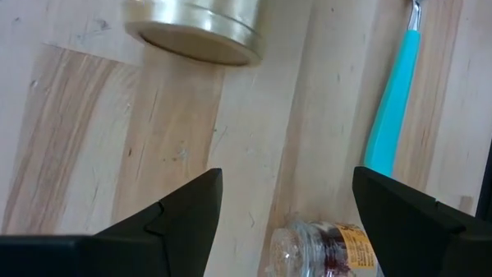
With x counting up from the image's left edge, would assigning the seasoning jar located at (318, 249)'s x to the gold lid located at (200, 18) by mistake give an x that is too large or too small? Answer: too large
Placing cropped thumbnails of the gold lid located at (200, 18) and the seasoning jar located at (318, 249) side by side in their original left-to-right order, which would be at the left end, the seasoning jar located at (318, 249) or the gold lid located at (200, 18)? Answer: the gold lid
